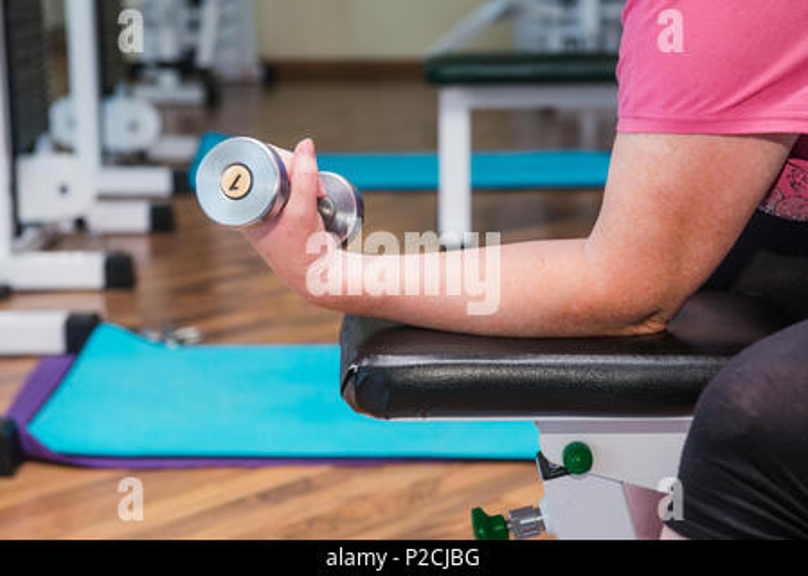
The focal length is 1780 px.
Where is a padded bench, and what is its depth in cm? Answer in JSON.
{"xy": [564, 400], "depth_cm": 138.6}
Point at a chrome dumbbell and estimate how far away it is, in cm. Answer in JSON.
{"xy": [267, 189], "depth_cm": 130.3}
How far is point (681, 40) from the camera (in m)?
1.298
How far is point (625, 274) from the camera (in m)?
1.350
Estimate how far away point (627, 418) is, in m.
1.400
